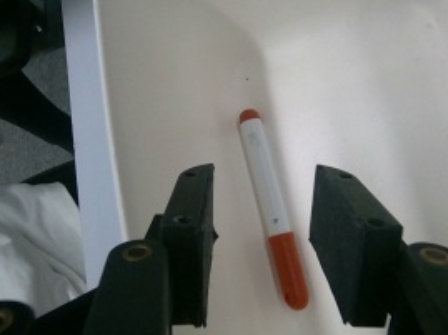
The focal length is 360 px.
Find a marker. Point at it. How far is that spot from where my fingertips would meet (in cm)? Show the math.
Where the fingertips would meet: pixel (256, 187), depth ≈ 11.2 cm
Marker: pixel (288, 270), depth ≈ 22.4 cm
Ahead = object depth - fingertip depth = 22.4 - 11.2 = 11.2 cm
Right of the fingertips ≈ 2.9 cm
Down from the fingertips ≈ 5.8 cm
Straight-line distance = sqrt(ahead^2 + right^2 + down^2) = sqrt(11.2^2 + 2.9^2 + 5.8^2) = 12.9 cm
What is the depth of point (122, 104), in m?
0.134
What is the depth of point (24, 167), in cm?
117.4
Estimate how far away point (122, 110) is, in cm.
13.3
